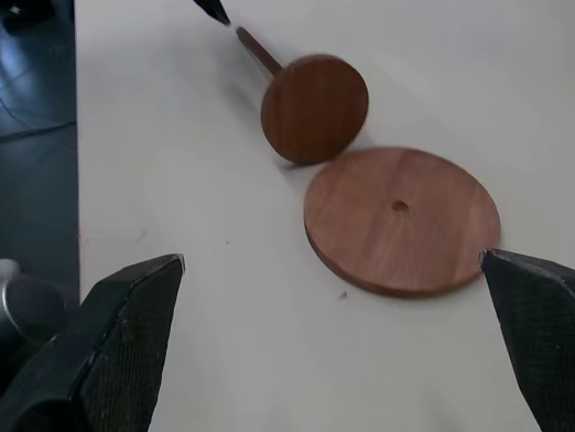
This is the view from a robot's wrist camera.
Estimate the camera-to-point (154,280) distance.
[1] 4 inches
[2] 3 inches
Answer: [2]
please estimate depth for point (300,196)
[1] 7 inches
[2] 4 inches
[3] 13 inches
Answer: [3]
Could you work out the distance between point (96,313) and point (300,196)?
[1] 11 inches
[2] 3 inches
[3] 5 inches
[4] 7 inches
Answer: [1]
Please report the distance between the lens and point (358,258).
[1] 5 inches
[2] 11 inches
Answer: [2]
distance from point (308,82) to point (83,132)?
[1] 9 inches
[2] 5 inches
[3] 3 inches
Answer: [1]
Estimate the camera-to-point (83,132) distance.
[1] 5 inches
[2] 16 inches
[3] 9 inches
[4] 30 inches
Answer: [2]
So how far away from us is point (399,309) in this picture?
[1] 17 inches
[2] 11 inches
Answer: [2]
